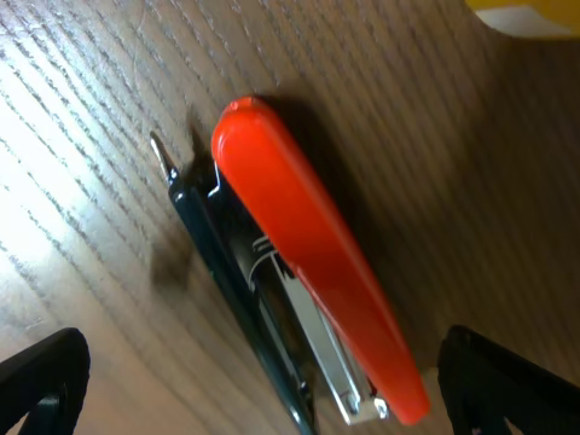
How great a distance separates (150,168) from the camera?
0.333 ft

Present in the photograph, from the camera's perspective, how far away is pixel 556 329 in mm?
132

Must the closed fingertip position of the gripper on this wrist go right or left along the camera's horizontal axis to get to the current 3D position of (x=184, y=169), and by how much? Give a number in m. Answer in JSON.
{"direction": "left", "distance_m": 0.020}

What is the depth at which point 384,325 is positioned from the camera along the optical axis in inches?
4.08

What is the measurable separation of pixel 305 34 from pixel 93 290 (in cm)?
9.3

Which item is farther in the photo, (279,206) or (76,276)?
(76,276)

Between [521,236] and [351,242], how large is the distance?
56mm

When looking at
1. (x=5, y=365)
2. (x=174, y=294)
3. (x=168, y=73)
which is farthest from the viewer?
(x=174, y=294)

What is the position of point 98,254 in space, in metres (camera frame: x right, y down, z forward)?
(-0.055, 0.011, 0.109)

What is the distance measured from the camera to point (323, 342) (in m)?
0.108

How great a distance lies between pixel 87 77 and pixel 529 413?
113 millimetres

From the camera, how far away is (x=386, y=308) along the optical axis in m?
0.103

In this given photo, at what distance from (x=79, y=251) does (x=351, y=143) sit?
8.2 centimetres

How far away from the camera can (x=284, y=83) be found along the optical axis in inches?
3.80

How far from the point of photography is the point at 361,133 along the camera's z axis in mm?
103

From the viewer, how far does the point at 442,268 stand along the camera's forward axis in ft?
0.393

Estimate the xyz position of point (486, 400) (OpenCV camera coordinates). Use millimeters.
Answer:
(37, 35, 77)

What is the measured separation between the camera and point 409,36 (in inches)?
3.76

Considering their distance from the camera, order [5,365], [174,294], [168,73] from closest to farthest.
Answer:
1. [5,365]
2. [168,73]
3. [174,294]

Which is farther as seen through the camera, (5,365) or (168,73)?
(168,73)

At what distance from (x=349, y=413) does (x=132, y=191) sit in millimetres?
91

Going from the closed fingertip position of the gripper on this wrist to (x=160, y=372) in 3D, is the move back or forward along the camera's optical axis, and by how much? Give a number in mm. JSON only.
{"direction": "forward", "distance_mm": 32}

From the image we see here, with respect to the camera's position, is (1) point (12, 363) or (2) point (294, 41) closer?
(1) point (12, 363)

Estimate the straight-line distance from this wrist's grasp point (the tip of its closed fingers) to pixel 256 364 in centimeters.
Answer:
3.6

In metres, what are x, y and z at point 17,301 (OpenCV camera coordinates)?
(-0.083, 0.026, 0.112)

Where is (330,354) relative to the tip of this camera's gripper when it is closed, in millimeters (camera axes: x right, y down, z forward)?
(19, 3, 15)
